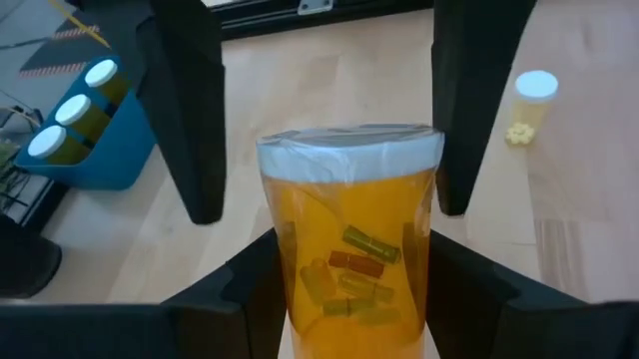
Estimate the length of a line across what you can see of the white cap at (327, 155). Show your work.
Real span ≈ 4.0 cm
Opposite edges: (259, 160), (441, 147)
Span in pixels = √((441 − 259)² + (160 − 147)²) = 182 px
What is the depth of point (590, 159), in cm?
24.8
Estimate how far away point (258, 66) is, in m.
0.44
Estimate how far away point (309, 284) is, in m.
0.07
